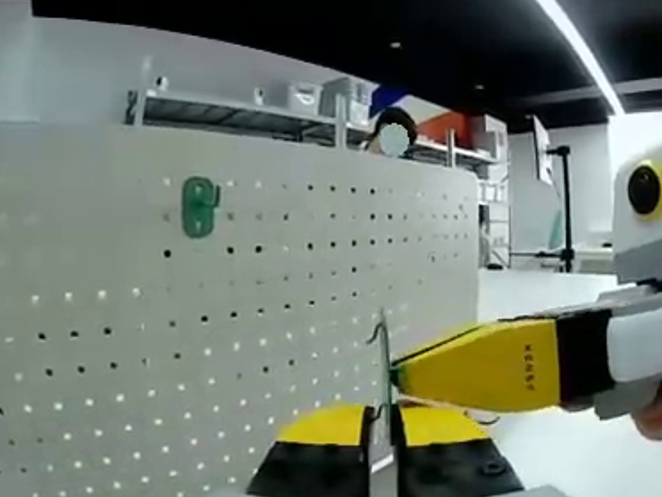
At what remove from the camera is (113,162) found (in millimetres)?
225

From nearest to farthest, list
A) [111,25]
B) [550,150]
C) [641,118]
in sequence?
[550,150] → [111,25] → [641,118]

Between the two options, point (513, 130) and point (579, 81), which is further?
point (513, 130)

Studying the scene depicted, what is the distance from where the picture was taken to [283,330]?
32.2 centimetres

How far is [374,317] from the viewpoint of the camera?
1.287ft

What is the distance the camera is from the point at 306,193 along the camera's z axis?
33.1cm

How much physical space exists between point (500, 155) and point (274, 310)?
476.5 centimetres

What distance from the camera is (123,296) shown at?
0.237m

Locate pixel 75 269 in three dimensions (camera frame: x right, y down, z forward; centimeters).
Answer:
(-17.5, 1.7, 21.4)

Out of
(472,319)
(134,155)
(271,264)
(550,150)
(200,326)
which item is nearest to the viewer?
(134,155)

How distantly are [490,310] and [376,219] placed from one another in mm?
931

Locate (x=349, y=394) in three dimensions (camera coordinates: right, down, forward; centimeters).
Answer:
(1.7, 15.3, 37.5)

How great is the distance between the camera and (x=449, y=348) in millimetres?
103

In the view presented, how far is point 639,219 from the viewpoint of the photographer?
12.8 centimetres

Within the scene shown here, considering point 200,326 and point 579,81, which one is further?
point 579,81

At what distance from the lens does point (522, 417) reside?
1.586 feet

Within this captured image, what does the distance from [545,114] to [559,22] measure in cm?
270.9

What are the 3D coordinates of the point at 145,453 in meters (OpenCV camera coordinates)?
(-0.152, 0.163, 0.242)

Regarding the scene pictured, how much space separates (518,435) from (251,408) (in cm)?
37.7

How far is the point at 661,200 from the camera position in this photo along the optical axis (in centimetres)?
11.4

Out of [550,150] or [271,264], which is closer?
[271,264]

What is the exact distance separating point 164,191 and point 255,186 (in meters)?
0.076

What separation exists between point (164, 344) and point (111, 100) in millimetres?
2620
